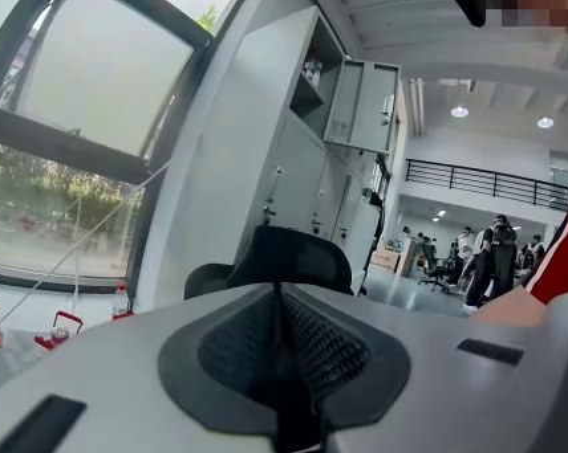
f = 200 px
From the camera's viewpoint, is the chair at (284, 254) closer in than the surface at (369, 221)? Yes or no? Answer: yes
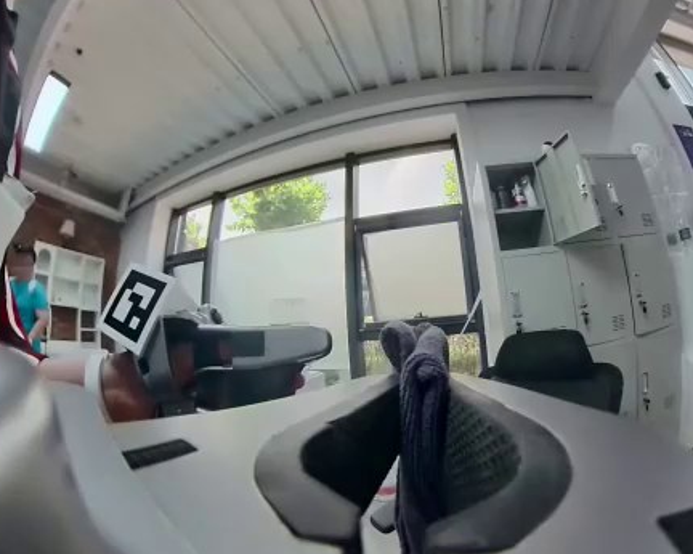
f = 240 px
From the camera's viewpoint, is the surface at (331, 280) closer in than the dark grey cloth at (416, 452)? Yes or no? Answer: no
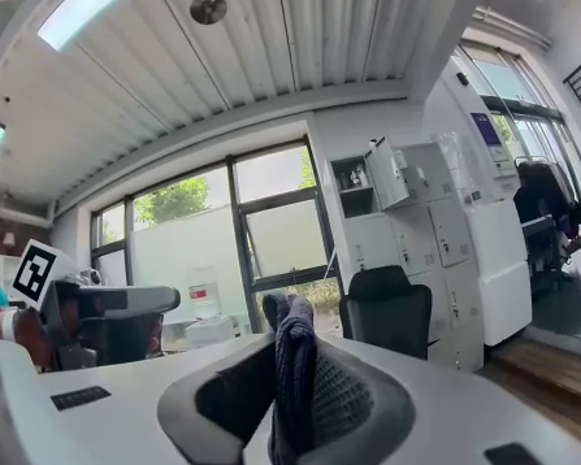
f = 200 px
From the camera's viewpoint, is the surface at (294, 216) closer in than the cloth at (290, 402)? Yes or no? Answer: no
